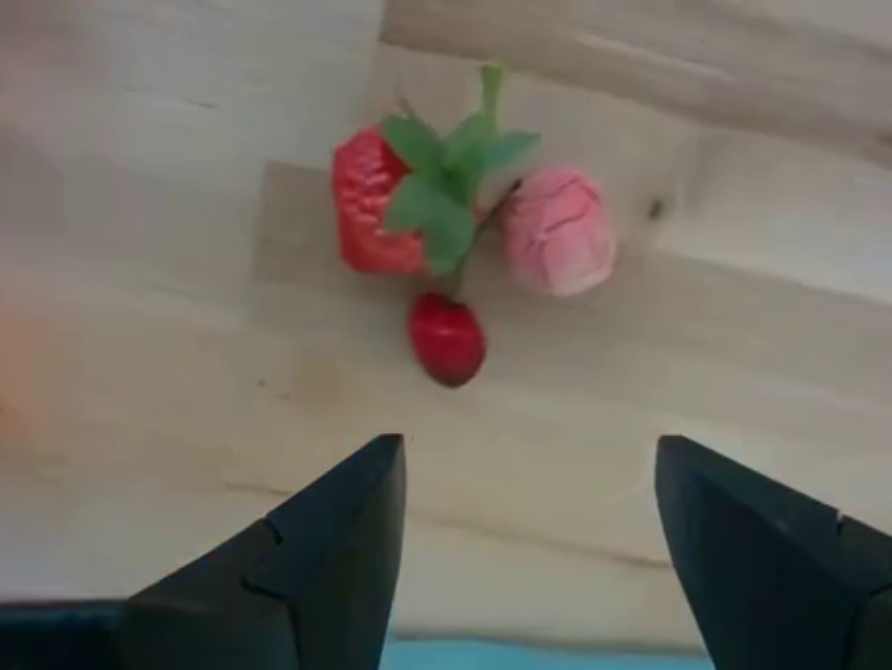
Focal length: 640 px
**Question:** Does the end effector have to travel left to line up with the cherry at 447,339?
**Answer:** Yes

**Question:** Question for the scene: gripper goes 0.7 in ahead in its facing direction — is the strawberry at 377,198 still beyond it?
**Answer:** Yes

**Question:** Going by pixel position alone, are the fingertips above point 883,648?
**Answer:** Yes

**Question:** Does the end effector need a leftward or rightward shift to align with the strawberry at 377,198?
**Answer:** Left

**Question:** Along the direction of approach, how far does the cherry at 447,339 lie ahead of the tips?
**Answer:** 4.6 cm

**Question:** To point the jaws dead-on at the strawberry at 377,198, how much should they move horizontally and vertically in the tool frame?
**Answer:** Left: 3.3 cm; up: 4.0 cm

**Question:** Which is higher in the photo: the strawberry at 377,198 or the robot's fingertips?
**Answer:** The strawberry at 377,198

